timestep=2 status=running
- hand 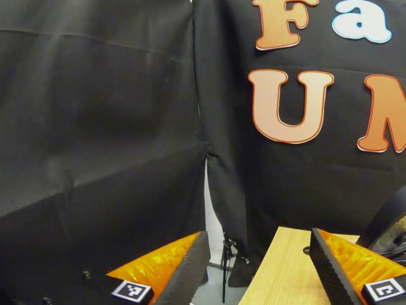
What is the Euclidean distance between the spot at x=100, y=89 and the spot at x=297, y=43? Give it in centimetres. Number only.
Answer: 70.5
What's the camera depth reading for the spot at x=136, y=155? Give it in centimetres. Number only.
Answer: 63.5
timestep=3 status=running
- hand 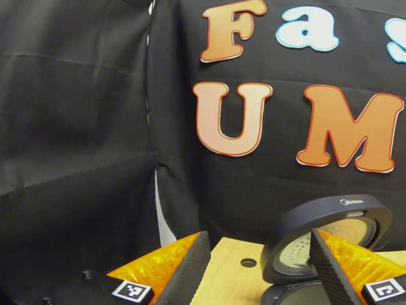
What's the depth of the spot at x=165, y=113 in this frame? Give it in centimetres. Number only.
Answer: 98.1
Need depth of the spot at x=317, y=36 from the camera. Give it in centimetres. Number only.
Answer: 60.2
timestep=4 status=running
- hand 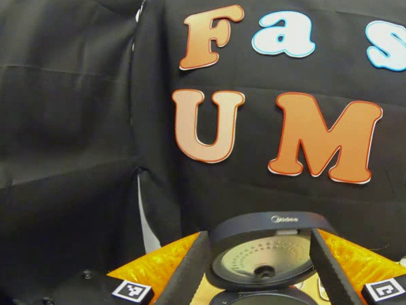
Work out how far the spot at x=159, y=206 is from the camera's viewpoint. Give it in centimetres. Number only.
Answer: 111.6
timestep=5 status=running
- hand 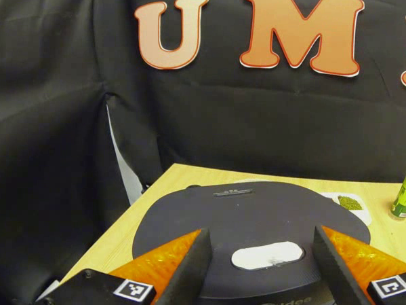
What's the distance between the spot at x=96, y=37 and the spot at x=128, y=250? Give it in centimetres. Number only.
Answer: 94.3
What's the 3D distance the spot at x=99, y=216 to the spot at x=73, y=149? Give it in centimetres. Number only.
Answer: 41.0
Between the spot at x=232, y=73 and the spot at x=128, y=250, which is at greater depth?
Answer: spot at x=232, y=73
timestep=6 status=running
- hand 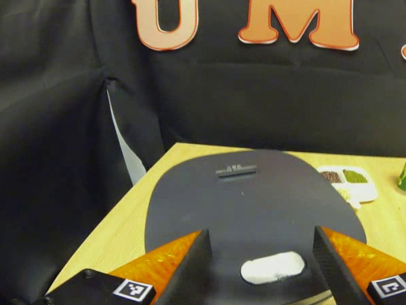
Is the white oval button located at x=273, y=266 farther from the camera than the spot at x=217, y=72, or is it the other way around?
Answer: spot at x=217, y=72
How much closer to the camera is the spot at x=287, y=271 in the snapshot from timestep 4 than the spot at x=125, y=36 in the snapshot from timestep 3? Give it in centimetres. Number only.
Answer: 43.6
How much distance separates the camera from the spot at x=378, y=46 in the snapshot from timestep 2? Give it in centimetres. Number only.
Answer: 49.7
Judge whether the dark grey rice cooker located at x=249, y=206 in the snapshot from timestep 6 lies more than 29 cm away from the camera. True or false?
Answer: False
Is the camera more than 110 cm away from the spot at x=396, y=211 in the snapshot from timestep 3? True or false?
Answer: False
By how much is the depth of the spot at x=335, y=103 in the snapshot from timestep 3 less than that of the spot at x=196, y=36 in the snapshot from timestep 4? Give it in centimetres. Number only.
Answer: 20.2
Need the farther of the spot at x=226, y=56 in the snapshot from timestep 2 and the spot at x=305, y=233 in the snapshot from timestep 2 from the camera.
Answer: spot at x=226, y=56 in the snapshot from timestep 2
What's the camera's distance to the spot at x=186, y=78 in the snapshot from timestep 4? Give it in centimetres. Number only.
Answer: 86.7
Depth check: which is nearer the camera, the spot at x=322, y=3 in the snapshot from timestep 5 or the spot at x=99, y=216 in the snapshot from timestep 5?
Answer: spot at x=322, y=3 in the snapshot from timestep 5
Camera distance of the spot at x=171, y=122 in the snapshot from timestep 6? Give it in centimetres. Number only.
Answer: 93.6
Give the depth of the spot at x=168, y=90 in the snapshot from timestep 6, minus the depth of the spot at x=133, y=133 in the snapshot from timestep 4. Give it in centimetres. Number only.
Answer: -20.8
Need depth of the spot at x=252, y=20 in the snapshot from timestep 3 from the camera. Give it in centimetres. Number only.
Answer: 70.3
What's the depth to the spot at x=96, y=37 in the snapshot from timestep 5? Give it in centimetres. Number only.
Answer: 77.4
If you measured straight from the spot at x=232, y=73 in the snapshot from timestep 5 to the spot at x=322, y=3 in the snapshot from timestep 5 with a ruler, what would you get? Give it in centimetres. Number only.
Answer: 38.5
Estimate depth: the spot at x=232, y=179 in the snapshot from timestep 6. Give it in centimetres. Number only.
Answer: 26.9
